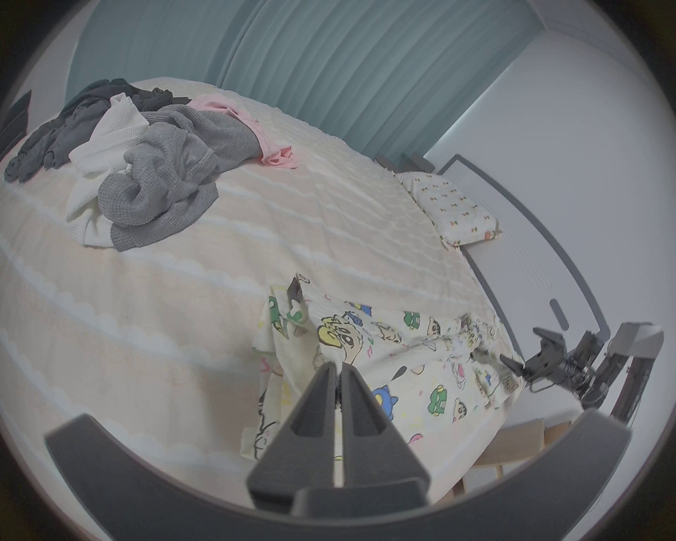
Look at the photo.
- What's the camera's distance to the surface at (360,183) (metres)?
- Around 0.587 m.
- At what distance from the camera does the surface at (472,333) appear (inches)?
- Roughly 12.7 in.
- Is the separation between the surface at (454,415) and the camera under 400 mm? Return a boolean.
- true
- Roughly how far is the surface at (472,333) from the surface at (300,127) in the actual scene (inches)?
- Around 39.8 in, point to point.
